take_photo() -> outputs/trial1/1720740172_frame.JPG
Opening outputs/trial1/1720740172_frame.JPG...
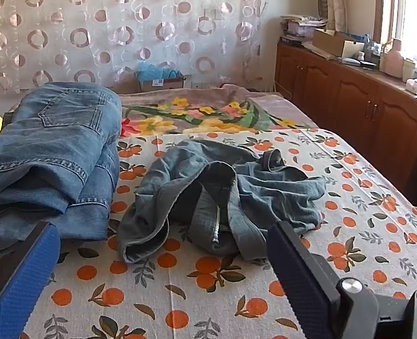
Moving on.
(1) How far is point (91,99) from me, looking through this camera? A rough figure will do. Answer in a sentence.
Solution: The distance from the camera to point (91,99) comes out to 0.41 m.
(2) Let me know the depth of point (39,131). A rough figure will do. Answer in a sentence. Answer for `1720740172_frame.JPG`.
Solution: The distance from the camera to point (39,131) is 0.31 m.
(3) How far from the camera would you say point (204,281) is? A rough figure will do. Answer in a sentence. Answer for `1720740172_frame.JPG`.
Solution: Along the camera's viewing axis, point (204,281) is 0.28 m out.
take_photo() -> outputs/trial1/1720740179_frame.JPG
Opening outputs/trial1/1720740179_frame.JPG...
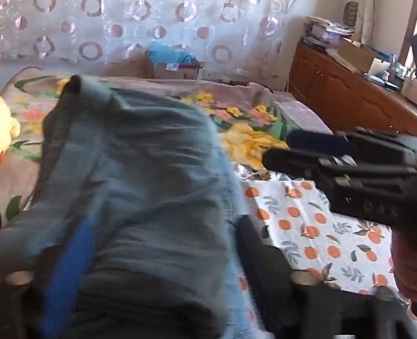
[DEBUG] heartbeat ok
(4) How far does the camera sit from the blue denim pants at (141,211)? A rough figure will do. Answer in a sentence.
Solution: Seen from the camera, the blue denim pants at (141,211) lie at a depth of 0.15 m.
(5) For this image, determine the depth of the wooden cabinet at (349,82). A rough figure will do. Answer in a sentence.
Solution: From where the picture was taken, the wooden cabinet at (349,82) is about 1.70 m away.
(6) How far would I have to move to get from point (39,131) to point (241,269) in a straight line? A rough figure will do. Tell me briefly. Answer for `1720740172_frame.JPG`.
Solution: Straight-line distance, point (39,131) to point (241,269): 0.29 m.
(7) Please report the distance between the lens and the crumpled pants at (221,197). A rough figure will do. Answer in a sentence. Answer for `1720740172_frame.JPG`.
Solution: The depth at the crumpled pants at (221,197) is 0.33 m.
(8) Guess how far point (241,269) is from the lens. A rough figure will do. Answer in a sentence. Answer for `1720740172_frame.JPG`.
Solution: Along the camera's viewing axis, point (241,269) is 0.30 m out.
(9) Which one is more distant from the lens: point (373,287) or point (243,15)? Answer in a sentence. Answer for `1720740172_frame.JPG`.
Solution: Between point (373,287) and point (243,15), the one lying at greater depth is point (243,15).
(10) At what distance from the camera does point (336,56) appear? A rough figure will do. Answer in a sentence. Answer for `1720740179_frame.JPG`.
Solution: Relative to the camera, point (336,56) sits at a depth of 1.78 m.
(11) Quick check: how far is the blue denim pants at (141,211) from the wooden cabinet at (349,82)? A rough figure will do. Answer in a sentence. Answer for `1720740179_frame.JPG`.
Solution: The straight-line distance between the blue denim pants at (141,211) and the wooden cabinet at (349,82) is 1.92 m.
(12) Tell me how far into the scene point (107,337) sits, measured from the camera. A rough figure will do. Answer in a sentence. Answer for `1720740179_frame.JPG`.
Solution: Point (107,337) is at a depth of 0.11 m.
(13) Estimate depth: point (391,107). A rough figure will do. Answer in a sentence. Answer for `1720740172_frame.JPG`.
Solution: Point (391,107) sits 1.32 m from the camera.
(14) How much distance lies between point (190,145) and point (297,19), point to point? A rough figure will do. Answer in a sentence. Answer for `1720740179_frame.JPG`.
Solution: The distance separating point (190,145) and point (297,19) is roughly 2.22 m.
